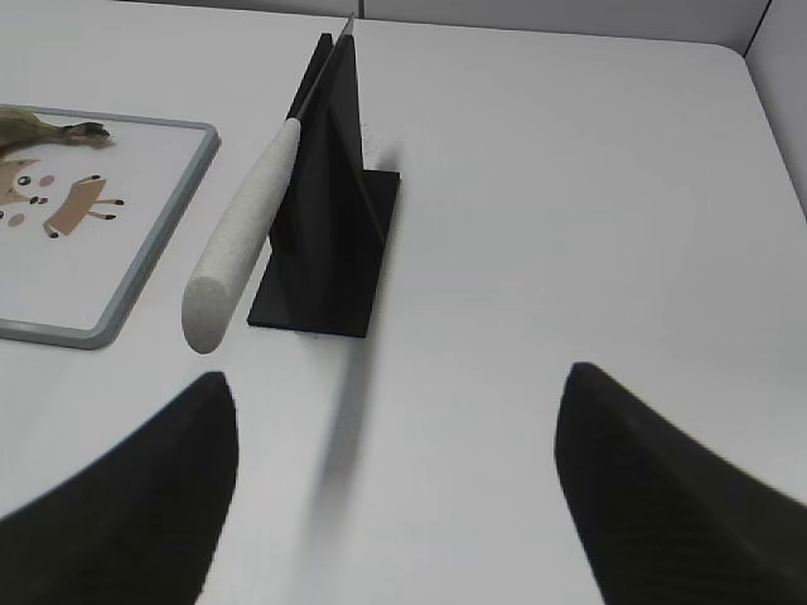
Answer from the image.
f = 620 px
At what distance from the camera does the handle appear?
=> ~0.255m
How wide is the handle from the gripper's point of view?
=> ~0.020m
